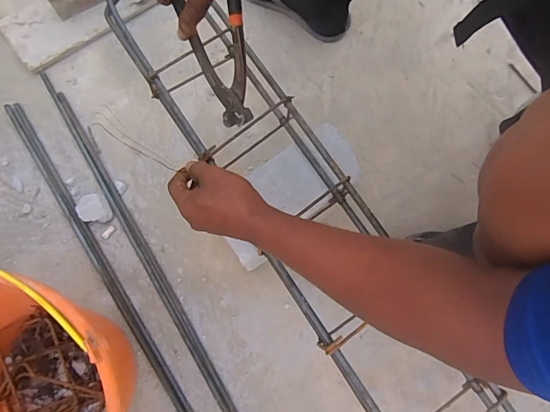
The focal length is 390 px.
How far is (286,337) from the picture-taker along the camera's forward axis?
2.122 ft

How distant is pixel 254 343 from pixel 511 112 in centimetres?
65.2

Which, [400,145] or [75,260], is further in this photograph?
[400,145]

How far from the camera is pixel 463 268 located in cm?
27.3

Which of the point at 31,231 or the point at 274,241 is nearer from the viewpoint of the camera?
the point at 274,241

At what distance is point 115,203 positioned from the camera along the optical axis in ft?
2.223

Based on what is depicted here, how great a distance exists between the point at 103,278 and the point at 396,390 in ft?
1.727

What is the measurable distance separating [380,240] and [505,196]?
0.108 meters

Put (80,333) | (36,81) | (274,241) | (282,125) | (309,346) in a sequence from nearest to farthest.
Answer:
(274,241) < (80,333) < (282,125) < (309,346) < (36,81)

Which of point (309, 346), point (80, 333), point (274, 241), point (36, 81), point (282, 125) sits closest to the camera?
point (274, 241)

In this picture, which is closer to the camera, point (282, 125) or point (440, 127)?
point (282, 125)

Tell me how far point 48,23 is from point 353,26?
590 mm

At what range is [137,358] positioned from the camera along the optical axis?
24.59 inches

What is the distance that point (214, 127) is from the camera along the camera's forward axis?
0.727 metres

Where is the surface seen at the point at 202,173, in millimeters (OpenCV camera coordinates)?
(-78, -35, 419)

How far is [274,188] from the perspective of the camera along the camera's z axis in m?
0.570

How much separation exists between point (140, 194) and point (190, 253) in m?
0.141

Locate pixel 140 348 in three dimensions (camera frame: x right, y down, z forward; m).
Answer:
(-0.221, 0.235, 0.630)

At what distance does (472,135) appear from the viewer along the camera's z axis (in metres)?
0.742

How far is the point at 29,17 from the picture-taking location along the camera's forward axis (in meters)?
0.750

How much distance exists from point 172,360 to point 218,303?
11.7cm

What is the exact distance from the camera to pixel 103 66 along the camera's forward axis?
755 millimetres

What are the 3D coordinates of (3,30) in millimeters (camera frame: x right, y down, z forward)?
(-505, -326, 735)
